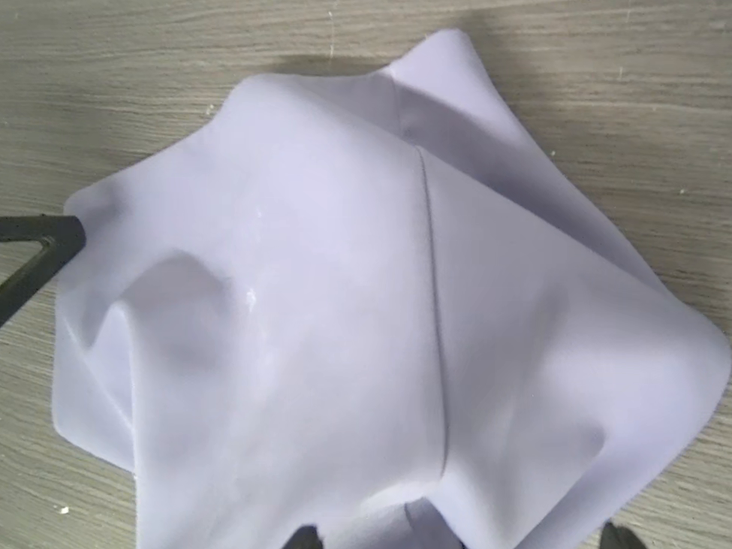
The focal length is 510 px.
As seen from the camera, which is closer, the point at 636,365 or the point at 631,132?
the point at 636,365

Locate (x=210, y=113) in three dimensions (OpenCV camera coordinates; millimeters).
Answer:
(-87, -88, 319)

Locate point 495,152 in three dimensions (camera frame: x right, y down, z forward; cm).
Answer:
(5.6, -4.9, 21.1)

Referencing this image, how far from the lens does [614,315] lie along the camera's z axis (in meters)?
0.16

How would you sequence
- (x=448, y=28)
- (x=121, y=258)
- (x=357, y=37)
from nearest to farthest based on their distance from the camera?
(x=448, y=28), (x=357, y=37), (x=121, y=258)

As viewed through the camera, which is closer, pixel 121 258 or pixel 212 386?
pixel 212 386

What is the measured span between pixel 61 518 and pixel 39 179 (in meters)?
0.21

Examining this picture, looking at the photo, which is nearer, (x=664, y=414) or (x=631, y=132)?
(x=664, y=414)

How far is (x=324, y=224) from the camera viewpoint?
0.674 feet

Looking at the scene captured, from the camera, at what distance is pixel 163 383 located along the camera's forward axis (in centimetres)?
24.8

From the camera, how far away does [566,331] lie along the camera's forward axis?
0.17m

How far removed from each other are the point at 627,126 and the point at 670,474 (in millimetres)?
129

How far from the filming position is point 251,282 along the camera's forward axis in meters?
0.24

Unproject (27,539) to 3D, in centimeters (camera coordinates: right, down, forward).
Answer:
(-20.8, 15.7, 37.8)

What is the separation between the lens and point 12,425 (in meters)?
0.40

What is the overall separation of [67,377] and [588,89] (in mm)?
325

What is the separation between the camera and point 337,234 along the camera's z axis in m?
0.20

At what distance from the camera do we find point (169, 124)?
33.8 centimetres

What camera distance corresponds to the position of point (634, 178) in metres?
0.19

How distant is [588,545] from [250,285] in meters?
0.18

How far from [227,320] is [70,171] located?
0.670 ft

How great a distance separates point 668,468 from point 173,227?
26.0cm

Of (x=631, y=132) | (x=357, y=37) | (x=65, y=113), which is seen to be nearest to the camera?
(x=631, y=132)
